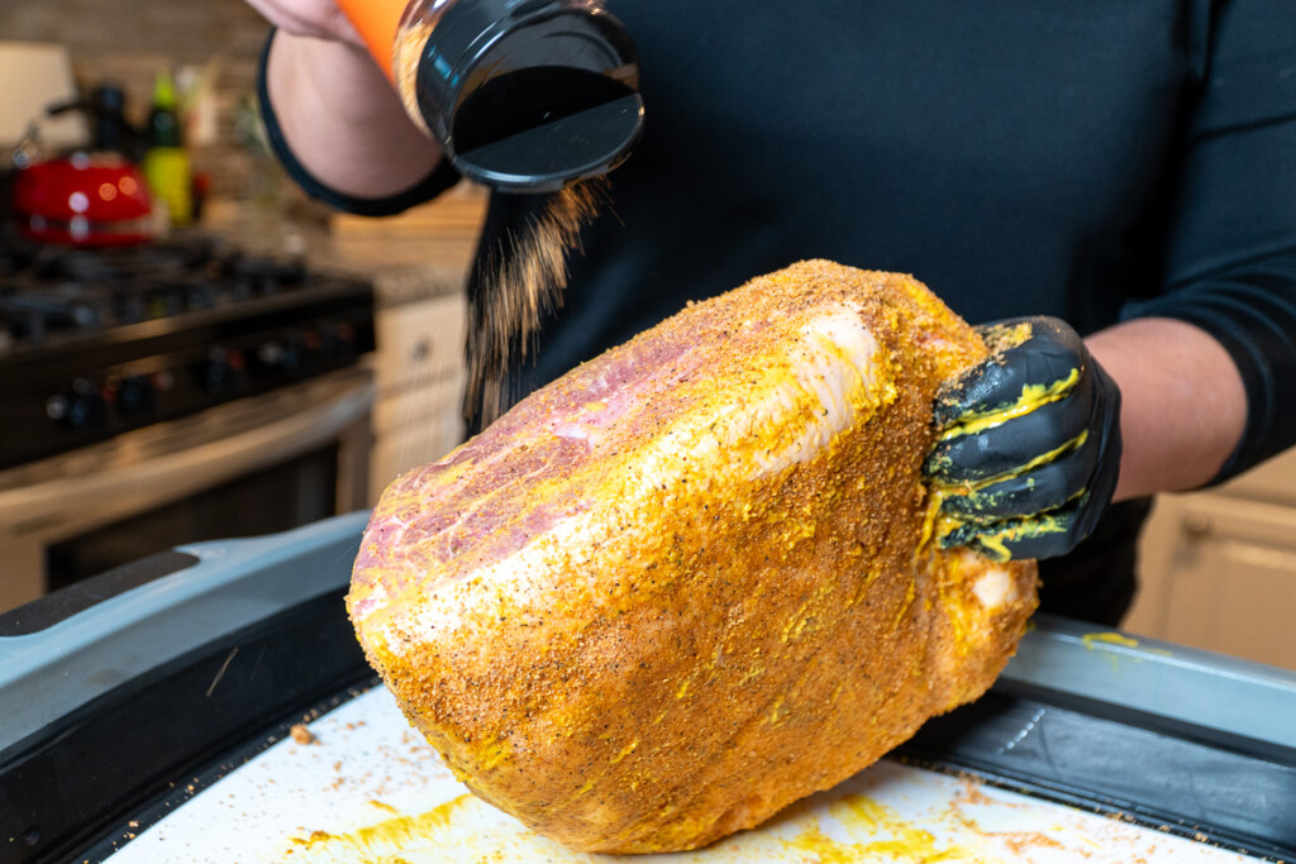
To fit around the red tea kettle at x=86, y=184, the fingers should spread 0.22 m.
The green bottle at x=167, y=154 has a width of 0.07 m.
The red tea kettle at x=86, y=184 sits 2.41 m from the camera.
The distance between the lens and the green bottle at x=167, y=154 is 2.73 m.
